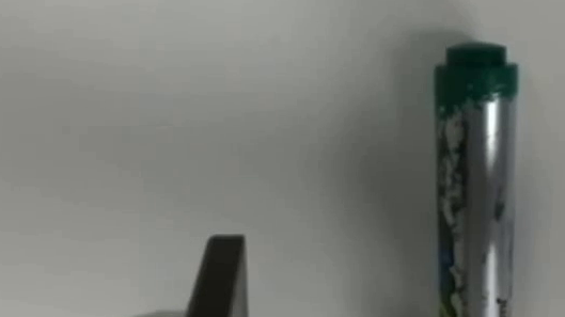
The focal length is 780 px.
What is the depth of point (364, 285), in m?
0.211
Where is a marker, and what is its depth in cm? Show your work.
Pixel: (477, 76)
Endpoints: (439, 236), (513, 236)
Apparent size = 513 - 439 = 74 px
Physical size ≈ 1.8 cm
Depth = focal length · physical size / apparent size = 780 · 1.8 / 74 = 19.0 cm
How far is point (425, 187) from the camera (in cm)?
20.5
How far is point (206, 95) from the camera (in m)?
0.204
